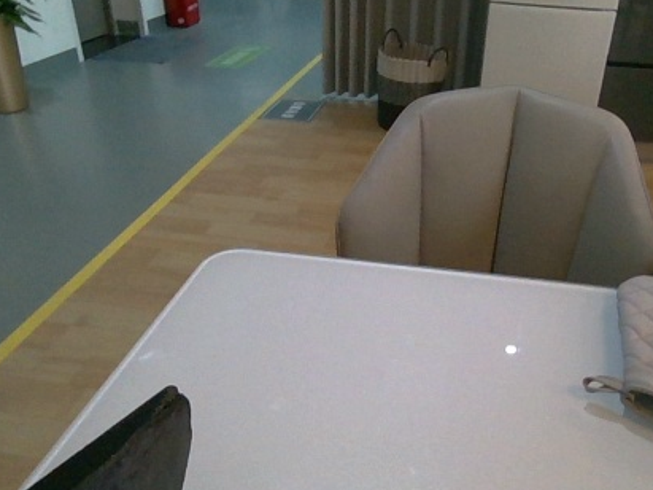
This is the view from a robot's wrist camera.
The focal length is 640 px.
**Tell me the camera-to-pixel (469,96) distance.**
approximately 929 mm

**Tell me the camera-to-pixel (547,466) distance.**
approximately 522 mm

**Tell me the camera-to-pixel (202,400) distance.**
approximately 621 mm

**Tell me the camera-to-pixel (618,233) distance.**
approximately 850 mm

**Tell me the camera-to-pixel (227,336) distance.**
approximately 715 mm

